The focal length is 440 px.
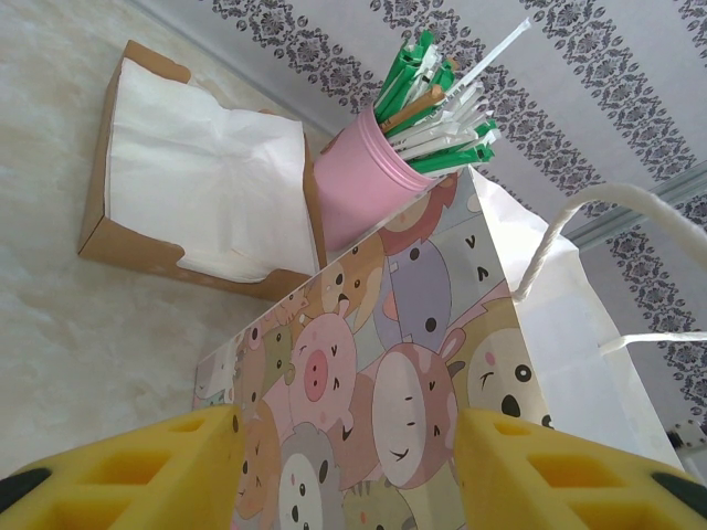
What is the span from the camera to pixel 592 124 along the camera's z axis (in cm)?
72.5

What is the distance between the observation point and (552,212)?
35.31 inches

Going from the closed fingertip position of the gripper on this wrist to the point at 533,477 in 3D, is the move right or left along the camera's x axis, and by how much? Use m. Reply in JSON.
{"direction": "right", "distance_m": 0.027}

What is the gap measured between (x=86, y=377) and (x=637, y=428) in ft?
1.074

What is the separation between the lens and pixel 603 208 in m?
0.888

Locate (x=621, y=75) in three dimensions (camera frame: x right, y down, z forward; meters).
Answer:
(0.420, -0.295, 0.656)

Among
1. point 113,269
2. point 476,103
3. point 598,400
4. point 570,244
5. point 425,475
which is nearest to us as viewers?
point 425,475

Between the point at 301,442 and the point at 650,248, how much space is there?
885 mm

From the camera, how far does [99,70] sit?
0.426 metres

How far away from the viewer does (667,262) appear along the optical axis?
0.809 metres

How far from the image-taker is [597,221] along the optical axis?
0.912 m

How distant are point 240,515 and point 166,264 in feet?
0.637

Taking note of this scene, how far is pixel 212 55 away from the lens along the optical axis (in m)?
0.577

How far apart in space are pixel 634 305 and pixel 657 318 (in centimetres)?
4.8

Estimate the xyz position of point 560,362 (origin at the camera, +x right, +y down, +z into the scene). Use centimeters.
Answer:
(11.6, 5.1, 23.3)

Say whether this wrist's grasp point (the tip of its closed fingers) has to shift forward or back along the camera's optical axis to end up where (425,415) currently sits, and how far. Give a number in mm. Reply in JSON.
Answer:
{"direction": "forward", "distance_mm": 68}

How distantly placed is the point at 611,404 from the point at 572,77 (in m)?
0.608

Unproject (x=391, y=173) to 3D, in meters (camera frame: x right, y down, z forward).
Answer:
(0.046, -0.096, 0.441)

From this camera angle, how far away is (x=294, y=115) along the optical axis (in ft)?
2.210

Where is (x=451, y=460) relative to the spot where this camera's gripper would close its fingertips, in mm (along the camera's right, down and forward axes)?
(35, 32, 54)

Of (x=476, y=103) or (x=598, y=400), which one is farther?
(x=476, y=103)

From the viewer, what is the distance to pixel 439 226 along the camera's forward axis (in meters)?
0.189

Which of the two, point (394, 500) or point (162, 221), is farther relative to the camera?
point (162, 221)

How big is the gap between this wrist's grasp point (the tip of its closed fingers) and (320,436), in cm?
12.2

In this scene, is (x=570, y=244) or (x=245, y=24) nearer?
(x=570, y=244)

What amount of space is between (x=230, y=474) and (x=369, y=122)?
1.313 feet

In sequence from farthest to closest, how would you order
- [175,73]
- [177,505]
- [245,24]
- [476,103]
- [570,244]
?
[245,24], [476,103], [175,73], [570,244], [177,505]
